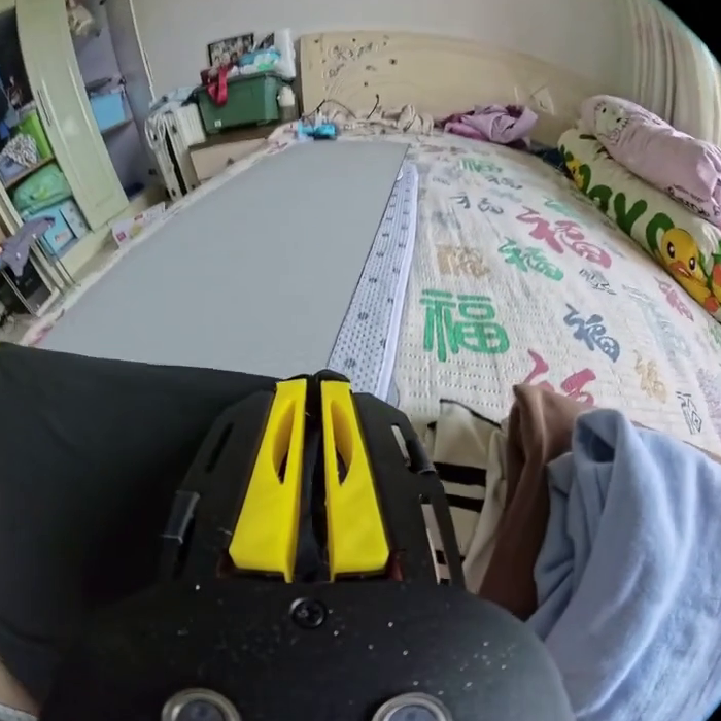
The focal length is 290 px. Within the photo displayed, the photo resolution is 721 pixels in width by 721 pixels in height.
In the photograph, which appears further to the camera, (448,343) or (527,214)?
(527,214)

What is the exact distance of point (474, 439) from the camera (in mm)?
315

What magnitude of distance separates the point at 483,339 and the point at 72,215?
12.035 ft

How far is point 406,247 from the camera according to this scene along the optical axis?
0.593 meters

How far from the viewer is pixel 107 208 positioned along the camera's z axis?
7.014 ft

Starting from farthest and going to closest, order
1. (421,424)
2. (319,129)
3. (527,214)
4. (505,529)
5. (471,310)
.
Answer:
(319,129) → (527,214) → (471,310) → (421,424) → (505,529)

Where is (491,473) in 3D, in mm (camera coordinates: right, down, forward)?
(137, 109, 270)

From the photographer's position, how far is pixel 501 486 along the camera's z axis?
25.0 centimetres

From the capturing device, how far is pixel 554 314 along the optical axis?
0.471 metres

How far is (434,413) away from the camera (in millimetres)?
349

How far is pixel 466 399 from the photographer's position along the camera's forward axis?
1.197 ft

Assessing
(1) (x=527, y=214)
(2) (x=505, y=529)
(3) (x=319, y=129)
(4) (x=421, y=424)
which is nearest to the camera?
(2) (x=505, y=529)

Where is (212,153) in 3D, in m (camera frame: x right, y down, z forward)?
(-1.117, -1.753, 1.868)

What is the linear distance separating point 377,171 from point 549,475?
3.687 ft

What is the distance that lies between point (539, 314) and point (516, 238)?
309mm

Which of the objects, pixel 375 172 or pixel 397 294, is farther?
pixel 375 172

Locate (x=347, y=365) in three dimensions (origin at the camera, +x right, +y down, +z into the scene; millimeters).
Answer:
(-16, 6, 380)

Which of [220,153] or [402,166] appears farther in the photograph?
[220,153]

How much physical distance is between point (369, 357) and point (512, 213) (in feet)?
2.482

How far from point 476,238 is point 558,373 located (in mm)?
394

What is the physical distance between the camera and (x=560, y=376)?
38.5 centimetres

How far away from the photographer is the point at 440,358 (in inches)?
16.01

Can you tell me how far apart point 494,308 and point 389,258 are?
0.715ft
